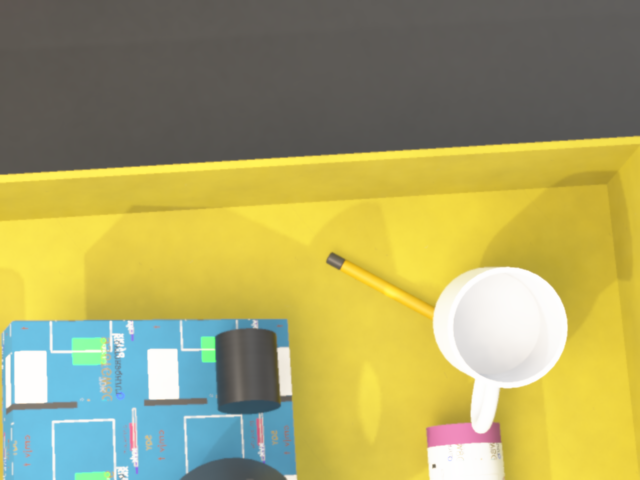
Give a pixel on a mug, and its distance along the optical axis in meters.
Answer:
(499,332), 0.983 meters

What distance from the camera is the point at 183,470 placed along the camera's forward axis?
0.925 m

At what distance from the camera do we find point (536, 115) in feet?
3.494

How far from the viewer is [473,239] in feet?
3.416

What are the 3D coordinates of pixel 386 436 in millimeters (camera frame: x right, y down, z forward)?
(51, 150, 1010)

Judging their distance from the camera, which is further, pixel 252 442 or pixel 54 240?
pixel 54 240

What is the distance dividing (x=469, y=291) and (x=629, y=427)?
16.7 cm

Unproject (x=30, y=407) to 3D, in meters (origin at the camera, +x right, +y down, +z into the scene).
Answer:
(-0.197, 0.114, 0.897)

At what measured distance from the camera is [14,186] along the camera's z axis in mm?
943

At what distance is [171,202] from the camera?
1019 millimetres

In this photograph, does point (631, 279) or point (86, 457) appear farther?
point (631, 279)

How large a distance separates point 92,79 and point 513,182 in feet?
1.145

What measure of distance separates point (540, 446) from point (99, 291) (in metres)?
0.362

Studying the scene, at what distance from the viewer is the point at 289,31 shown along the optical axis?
3.544 ft

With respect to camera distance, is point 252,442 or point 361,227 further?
point 361,227

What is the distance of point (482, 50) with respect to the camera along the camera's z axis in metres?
1.076

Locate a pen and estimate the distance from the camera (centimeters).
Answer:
(381, 285), 102.3 centimeters

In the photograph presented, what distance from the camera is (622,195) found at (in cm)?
100.1

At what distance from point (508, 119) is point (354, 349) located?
0.738 feet
